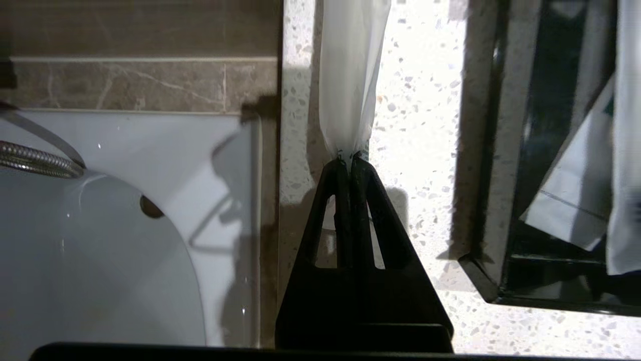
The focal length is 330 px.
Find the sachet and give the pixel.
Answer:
(350,74)

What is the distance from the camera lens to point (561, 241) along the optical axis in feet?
0.543

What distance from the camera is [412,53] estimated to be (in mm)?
172

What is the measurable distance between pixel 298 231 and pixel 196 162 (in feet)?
1.222

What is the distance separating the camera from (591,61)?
0.156 metres

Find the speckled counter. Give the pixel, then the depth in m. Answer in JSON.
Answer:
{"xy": [425, 125], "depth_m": 0.176}

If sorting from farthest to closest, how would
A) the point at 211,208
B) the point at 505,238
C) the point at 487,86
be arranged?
the point at 211,208
the point at 487,86
the point at 505,238

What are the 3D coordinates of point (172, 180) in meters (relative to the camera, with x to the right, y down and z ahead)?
(-0.236, -0.001, 0.508)

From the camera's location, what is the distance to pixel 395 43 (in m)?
0.172

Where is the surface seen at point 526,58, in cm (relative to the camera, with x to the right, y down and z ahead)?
(9.6, -5.8, 15.2)

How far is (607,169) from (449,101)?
8.0cm

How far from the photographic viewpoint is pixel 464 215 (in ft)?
0.589

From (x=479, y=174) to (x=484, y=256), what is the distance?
0.044 meters

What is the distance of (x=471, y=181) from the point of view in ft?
0.581

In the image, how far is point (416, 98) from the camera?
0.573ft

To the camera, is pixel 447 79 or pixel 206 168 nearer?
pixel 447 79

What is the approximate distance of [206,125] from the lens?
511mm

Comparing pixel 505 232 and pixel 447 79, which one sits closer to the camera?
pixel 505 232
